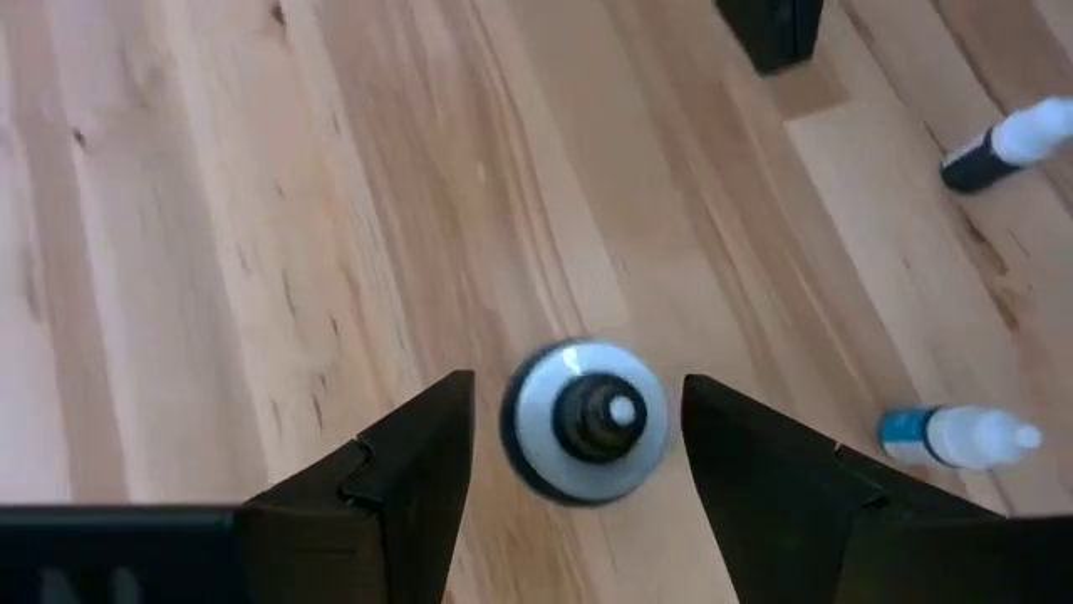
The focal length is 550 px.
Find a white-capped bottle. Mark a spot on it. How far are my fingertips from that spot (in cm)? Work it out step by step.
Where the fingertips would meet: at (590, 402), depth ~ 11.0 cm
White-capped bottle: at (963, 437), depth ~ 15.3 cm
Ahead = object depth - fingertip depth = 15.3 - 11.0 = 4.3 cm
Right of the fingertips ~ 11.1 cm
Down from the fingertips ~ 1.8 cm
Distance = sqrt(ahead**2 + right**2 + down**2) = sqrt(4.3**2 + 11.1**2 + 1.8**2) = 12.0 cm
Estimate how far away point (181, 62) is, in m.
0.213
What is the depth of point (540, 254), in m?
0.200
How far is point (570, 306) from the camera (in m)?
0.195
